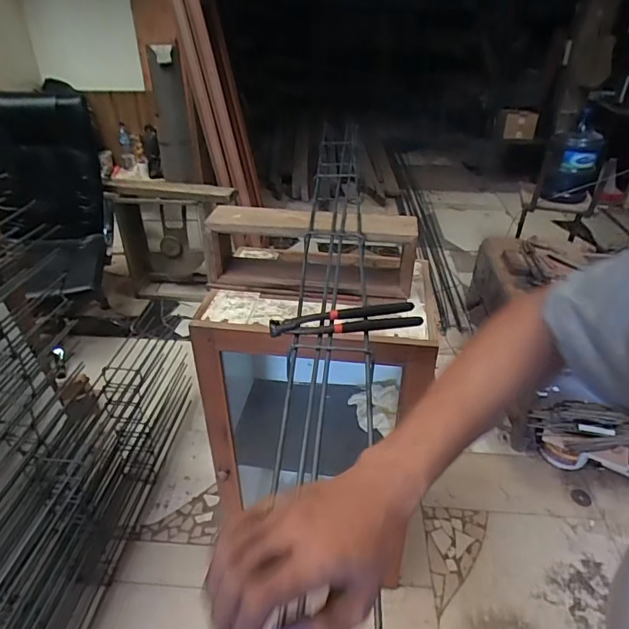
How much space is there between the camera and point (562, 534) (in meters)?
1.591

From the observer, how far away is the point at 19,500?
4.080 ft

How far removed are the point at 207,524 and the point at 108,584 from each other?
1.080ft

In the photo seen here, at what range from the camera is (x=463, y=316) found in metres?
2.756

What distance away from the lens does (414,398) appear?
95.4 centimetres

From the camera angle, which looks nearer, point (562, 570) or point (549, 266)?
point (562, 570)

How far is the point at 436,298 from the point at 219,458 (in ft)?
6.177

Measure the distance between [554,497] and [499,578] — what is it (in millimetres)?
418

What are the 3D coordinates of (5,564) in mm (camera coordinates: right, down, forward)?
(-770, 622, 1179)

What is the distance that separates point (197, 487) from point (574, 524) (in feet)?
4.334

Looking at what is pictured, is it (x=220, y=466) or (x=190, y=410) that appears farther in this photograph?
(x=190, y=410)

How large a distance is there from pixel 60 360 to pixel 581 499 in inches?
89.79

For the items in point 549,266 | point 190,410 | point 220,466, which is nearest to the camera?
point 220,466

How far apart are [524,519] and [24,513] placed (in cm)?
154.7

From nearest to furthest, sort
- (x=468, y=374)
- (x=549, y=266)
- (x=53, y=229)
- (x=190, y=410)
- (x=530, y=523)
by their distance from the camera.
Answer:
1. (x=468, y=374)
2. (x=530, y=523)
3. (x=190, y=410)
4. (x=549, y=266)
5. (x=53, y=229)

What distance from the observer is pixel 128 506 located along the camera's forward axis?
63.72 inches

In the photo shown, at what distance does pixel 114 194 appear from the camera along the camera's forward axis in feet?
8.237

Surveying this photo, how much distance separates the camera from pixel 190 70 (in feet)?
8.329

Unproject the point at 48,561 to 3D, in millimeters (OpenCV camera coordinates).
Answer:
(-735, 682, 1309)

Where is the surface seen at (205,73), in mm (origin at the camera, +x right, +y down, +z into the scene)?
(-585, -1293, 2546)

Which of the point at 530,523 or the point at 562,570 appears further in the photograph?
the point at 530,523

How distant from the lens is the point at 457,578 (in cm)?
143.1

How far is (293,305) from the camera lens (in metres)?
1.029
